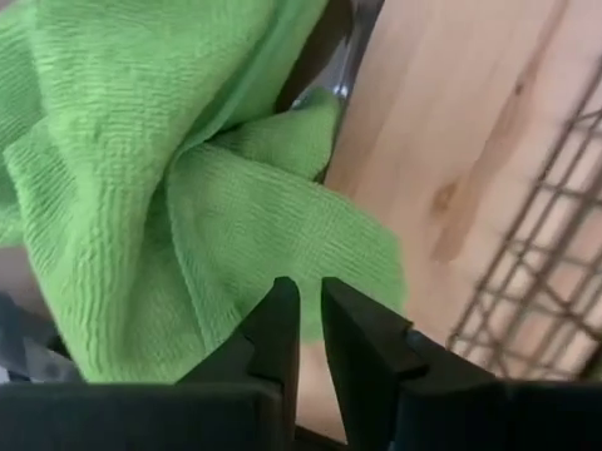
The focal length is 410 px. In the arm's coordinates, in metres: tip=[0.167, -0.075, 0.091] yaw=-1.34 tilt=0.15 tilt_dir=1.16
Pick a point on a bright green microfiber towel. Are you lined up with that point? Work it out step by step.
Bright green microfiber towel: at (109, 150)
Spot straight below the gripper: (308, 271)
Gap right in the image: about -0.055 m
Gap up in the image: about 0.039 m
Image right, in the arm's axes = (cos(yaw), sin(yaw)) = (cos(-1.34), sin(-1.34)) = (0.229, -0.973)
Image up, in the arm's axes = (-sin(yaw), cos(yaw)) = (0.973, 0.229)
Move = gap right * image right + gap up * image up = -0.055 * (0.229, -0.973) + 0.039 * (0.973, 0.229) = (0.025, 0.062) m
New position = tip + move = (0.167, -0.075) + (0.025, 0.062) = (0.192, -0.013) m
Distance to move = sqrt(0.025^2 + 0.062^2) = 0.067 m
Lined up (within 0.02 m)? 0.067 >= 0.02, so no
